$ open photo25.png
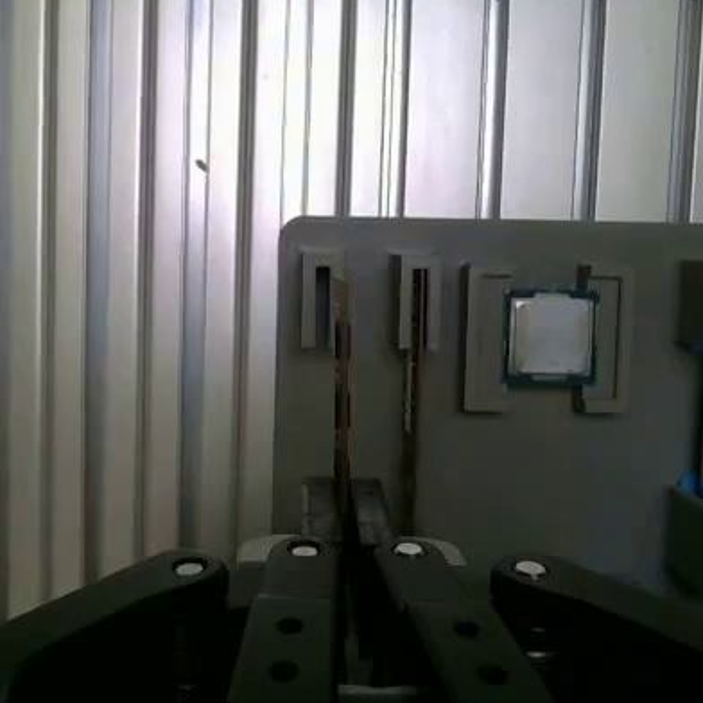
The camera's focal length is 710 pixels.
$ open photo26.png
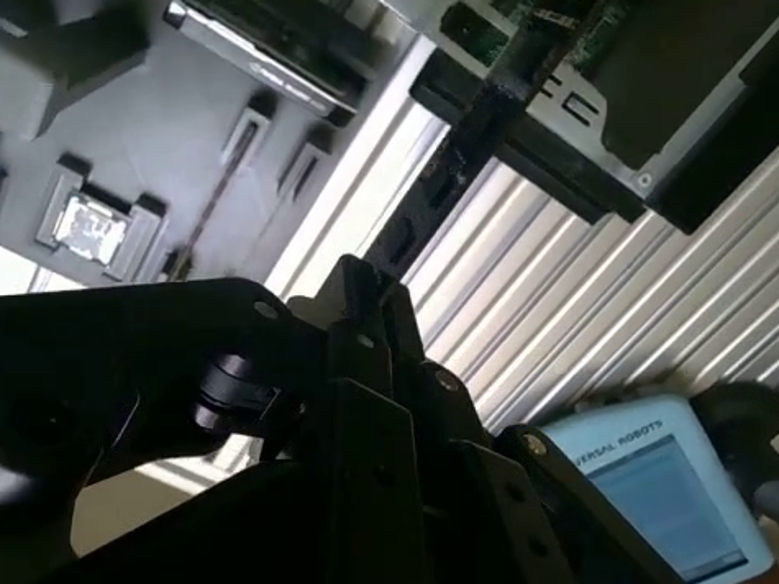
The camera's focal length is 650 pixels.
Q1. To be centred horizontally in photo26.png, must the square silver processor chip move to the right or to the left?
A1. right

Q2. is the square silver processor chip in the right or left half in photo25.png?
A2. right

